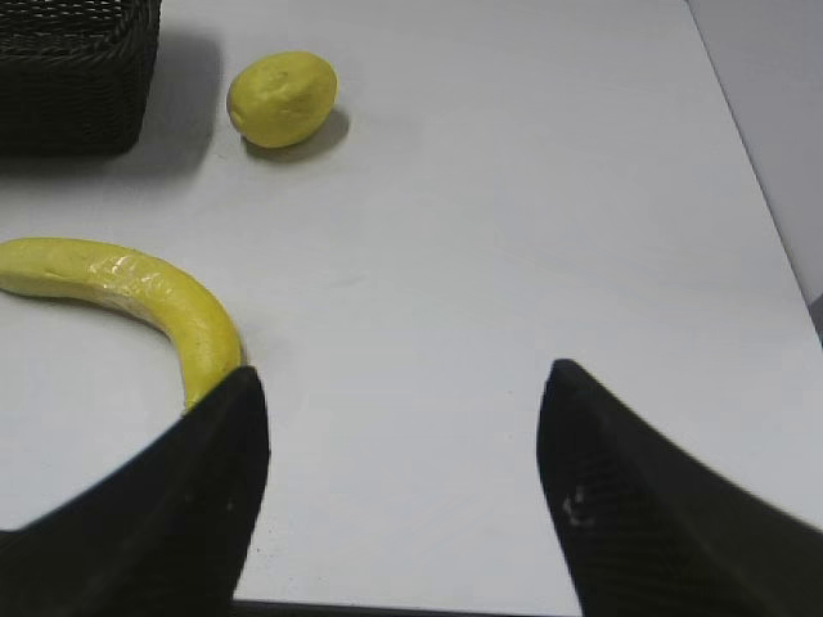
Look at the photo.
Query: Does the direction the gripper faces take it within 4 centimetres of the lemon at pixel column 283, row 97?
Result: Nope
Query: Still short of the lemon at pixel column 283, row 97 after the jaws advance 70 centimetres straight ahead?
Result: Nope
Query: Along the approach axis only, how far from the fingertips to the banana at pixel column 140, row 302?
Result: About 238 millimetres
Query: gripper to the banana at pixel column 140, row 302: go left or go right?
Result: Left
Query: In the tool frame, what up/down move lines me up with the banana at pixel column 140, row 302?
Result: Down by 89 millimetres
